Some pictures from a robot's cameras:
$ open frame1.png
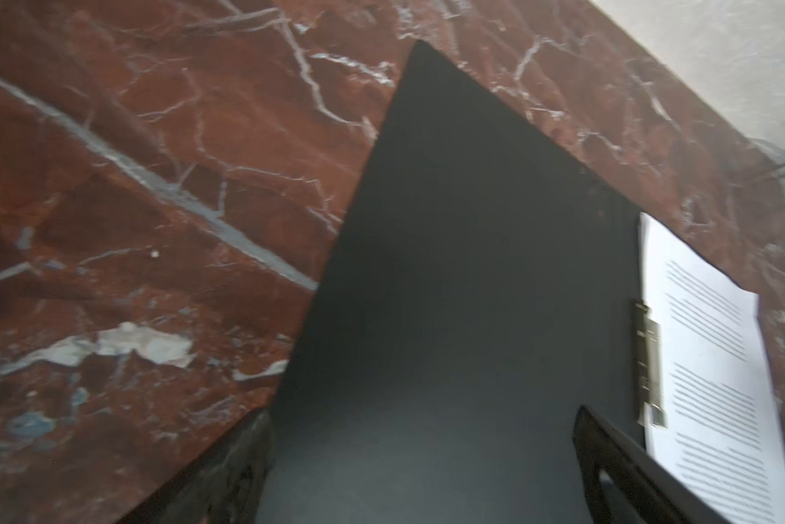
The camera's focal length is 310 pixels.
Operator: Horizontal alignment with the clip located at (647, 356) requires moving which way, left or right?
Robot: Right, that's it.
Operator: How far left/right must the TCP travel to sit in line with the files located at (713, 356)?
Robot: Just about 304 mm to the right.
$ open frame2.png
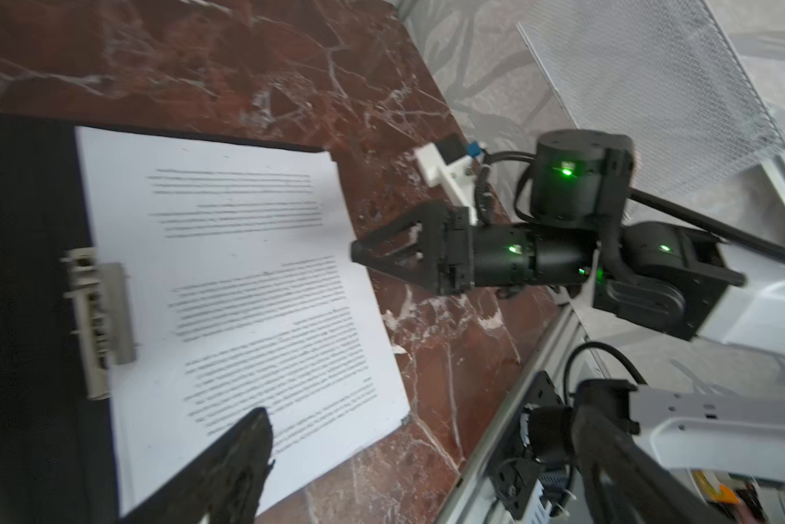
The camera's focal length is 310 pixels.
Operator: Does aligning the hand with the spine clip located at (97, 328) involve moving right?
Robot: No
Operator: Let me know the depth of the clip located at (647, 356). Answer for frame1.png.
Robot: 257 mm or so.
